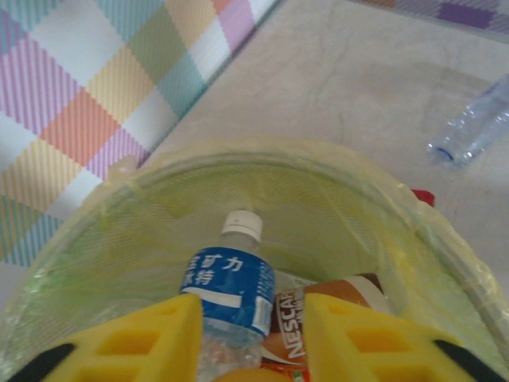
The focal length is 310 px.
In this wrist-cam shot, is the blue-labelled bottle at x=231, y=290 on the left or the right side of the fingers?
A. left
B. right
A
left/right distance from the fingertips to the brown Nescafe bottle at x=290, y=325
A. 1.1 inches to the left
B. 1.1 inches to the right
B
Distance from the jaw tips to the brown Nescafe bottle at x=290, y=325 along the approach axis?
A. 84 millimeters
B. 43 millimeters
A
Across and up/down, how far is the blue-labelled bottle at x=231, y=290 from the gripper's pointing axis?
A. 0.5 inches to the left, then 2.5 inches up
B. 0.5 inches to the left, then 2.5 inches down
B
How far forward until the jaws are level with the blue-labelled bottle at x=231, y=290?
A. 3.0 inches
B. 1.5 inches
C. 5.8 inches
A
